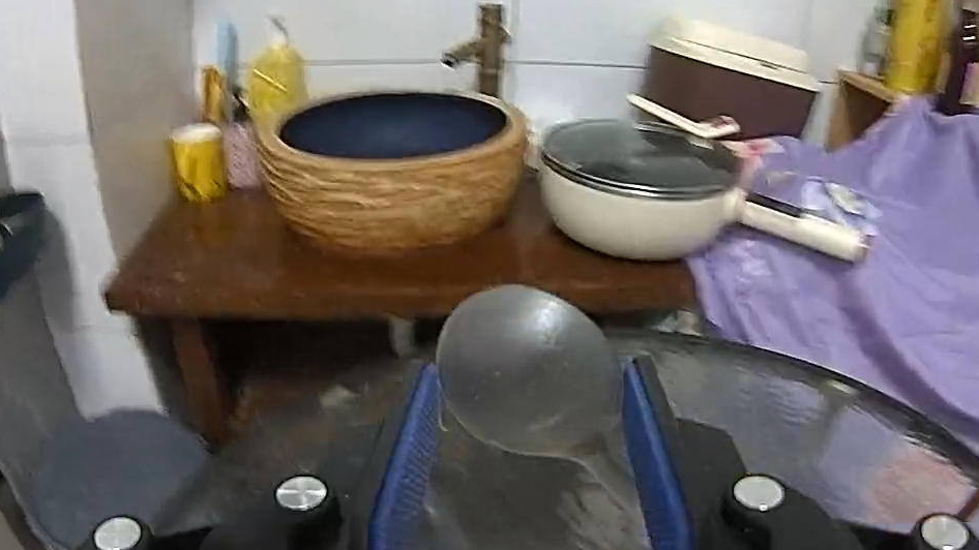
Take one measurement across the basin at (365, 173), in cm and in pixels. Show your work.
Actual size ≈ 34.0 cm
Edges: (265, 173), (521, 173)
Size in pixels = 521 - 265 = 256 px
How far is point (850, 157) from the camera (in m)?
1.04
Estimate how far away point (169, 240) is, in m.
0.83
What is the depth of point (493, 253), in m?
0.85
